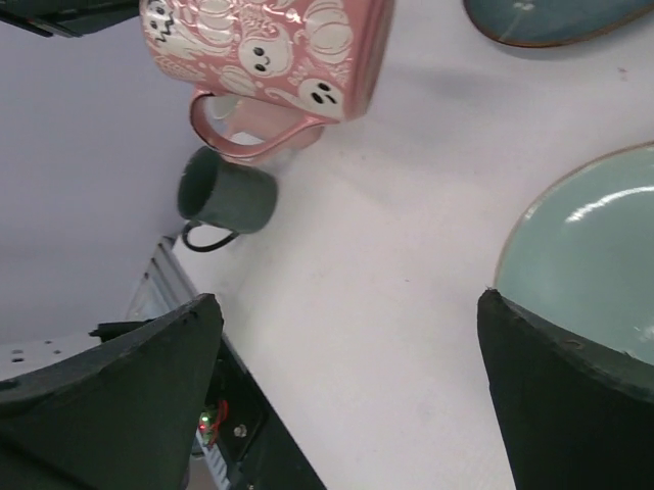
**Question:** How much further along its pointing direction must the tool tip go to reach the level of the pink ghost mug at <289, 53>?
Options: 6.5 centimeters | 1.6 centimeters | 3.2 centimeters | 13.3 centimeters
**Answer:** 13.3 centimeters

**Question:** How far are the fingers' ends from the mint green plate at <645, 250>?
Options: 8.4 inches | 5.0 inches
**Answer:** 8.4 inches

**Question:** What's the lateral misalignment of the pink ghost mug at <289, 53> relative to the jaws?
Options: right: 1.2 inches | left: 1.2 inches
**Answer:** left: 1.2 inches

